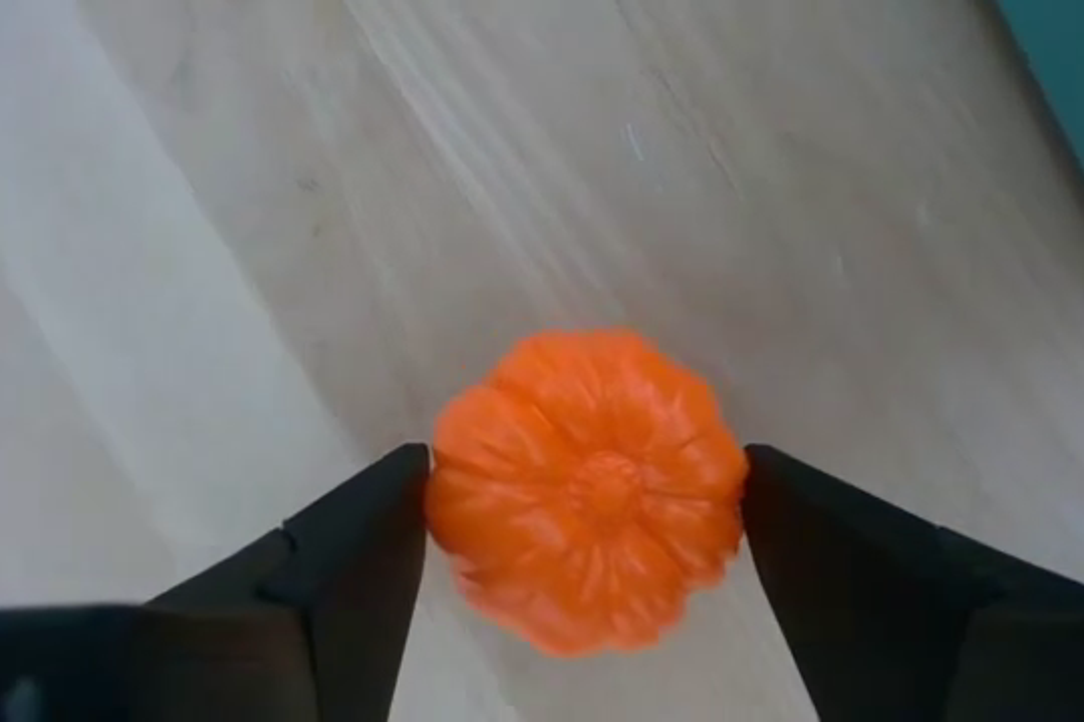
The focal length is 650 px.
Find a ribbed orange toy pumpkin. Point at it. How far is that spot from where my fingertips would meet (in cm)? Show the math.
Where the fingertips would meet: pixel (595, 480), depth: about 11.0 cm
Ribbed orange toy pumpkin: pixel (585, 488), depth: about 9.5 cm
Forward = object depth - fingertip depth = 9.5 - 11.0 = -1.5 cm
Right of the fingertips: about -0.3 cm
Down from the fingertips: about -0.1 cm
Distance = sqrt(forward^2 + right^2 + down^2) = sqrt((-1.5)^2 + (-0.3)^2 + (-0.1)^2) = 1.5 cm
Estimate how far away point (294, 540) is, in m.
0.072
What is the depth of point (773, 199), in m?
0.130
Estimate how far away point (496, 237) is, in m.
0.134
